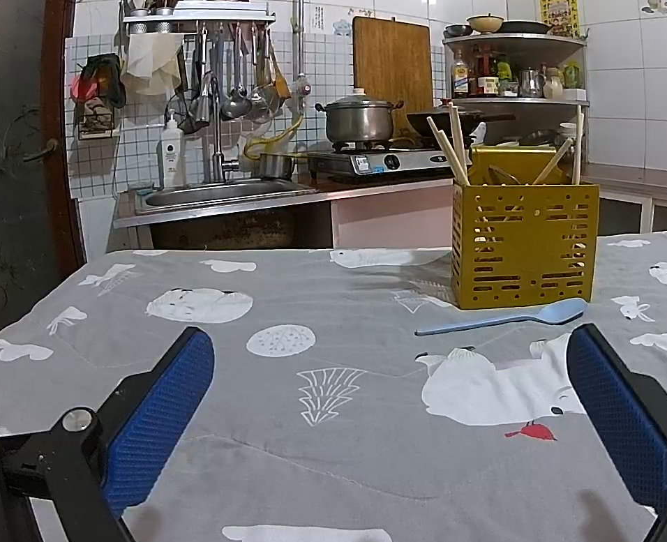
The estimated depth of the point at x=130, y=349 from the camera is 36 centimeters.
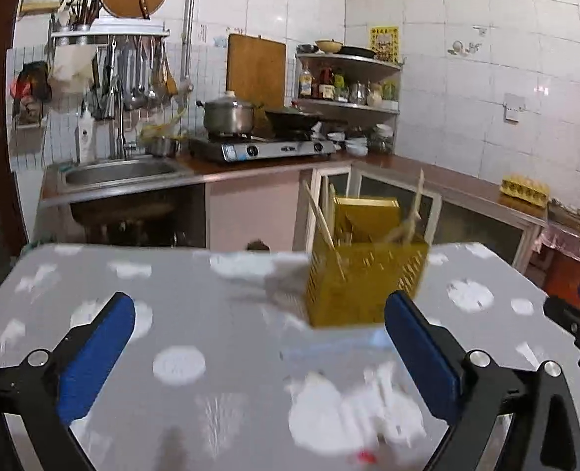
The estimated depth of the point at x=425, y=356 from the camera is 8 centimeters.
